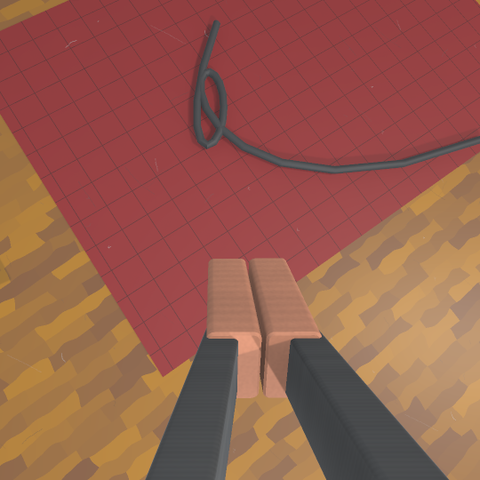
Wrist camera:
Distance from the claw tips to point (347, 181) is estimated at 22.6 cm.
The sideways correction needed to align the end effector with point (364, 140) is 12.6 cm right.
The TCP, moving up or down in the tool frame to center on point (425, 79), needs to go 7.5 cm up.
